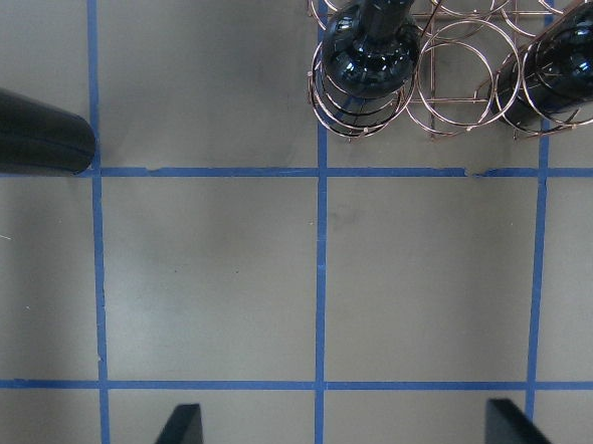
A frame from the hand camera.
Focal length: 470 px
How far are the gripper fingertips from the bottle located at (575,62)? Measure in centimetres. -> Around 31.5 cm.
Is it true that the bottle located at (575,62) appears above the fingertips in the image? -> Yes.
